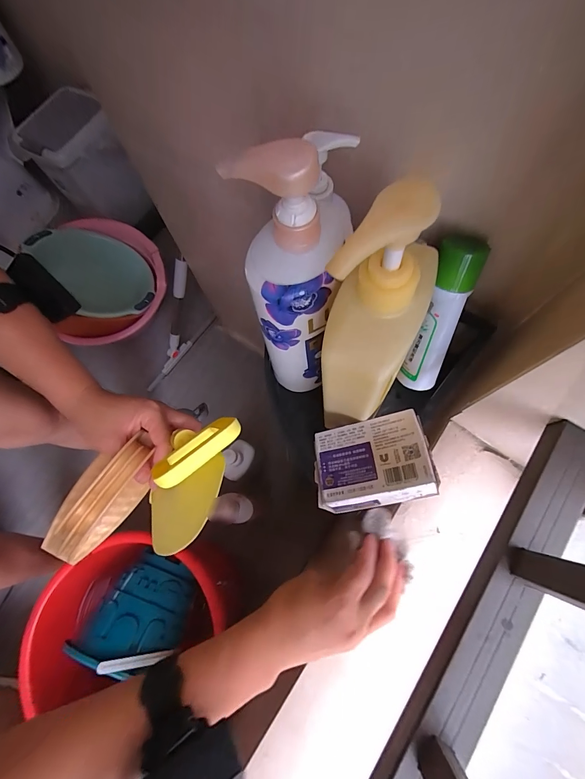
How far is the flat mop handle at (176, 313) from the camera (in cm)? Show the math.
Opposite edges: (181, 256), (173, 357)
True size ≈ 27.0 cm
Apparent size = √((181 - 173)² + (357 - 256)²) = 101 px
Focal length ≈ 340 px
Distance = focal length × true size / apparent size = 340 × 27.0 / 101 = 90.9 cm
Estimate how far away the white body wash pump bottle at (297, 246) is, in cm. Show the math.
Opposite edges: (254, 146), (317, 388)
True size ≈ 22.3 cm
Apparent size = √((317 - 254)² + (388 - 146)²) = 250 px
Distance = focal length × true size / apparent size = 340 × 22.3 / 250 = 30.3 cm
